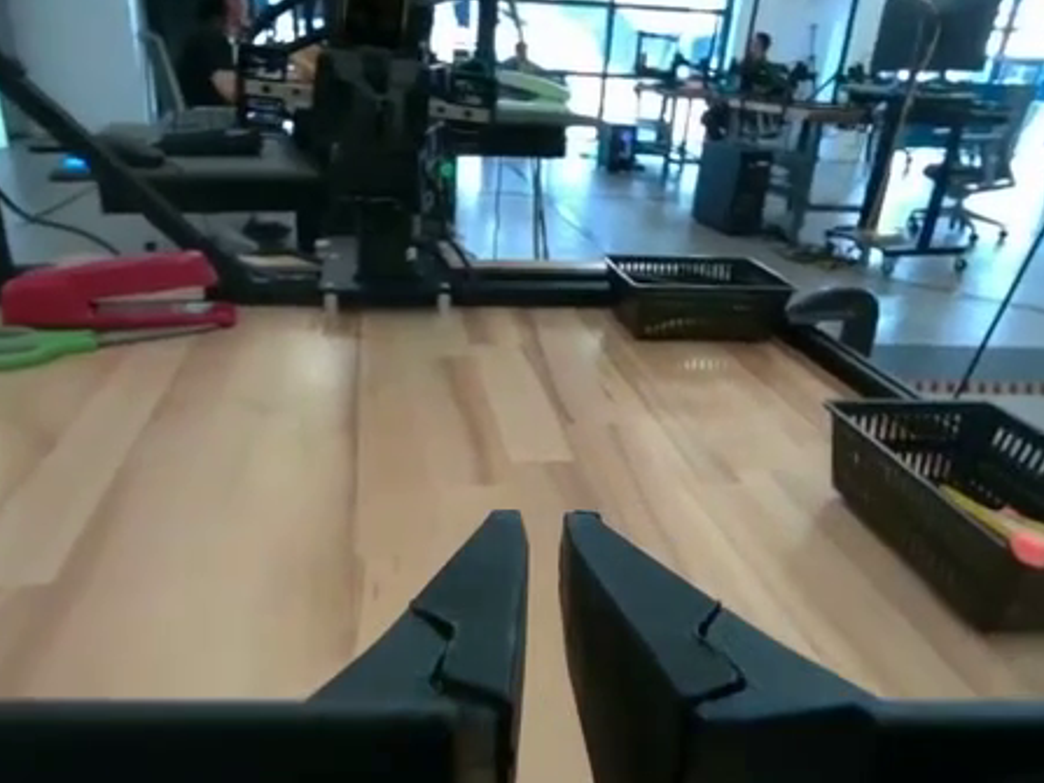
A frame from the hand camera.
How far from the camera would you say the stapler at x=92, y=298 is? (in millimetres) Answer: 623 mm
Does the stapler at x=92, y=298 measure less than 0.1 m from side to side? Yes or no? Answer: yes
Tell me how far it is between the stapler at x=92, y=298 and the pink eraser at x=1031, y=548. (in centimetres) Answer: 64.5 cm
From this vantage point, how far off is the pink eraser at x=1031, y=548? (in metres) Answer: 0.297 m
